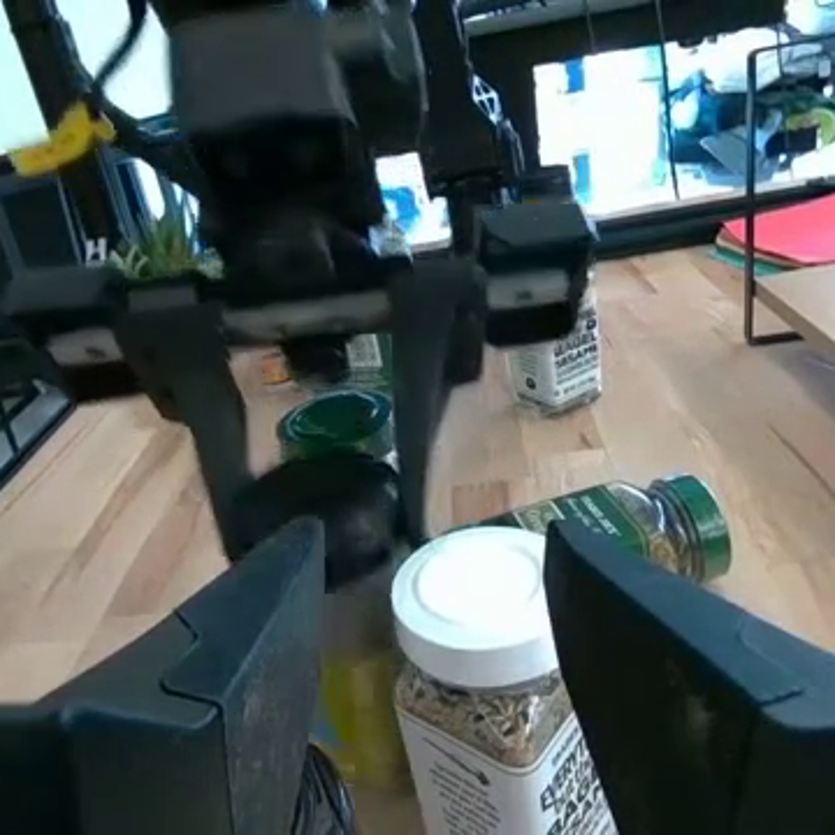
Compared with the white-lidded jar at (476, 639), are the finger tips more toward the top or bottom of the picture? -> top
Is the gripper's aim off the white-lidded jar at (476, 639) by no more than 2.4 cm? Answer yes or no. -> no
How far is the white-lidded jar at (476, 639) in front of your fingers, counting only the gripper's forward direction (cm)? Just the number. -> 4.1
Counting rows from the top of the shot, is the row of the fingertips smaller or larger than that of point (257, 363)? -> larger
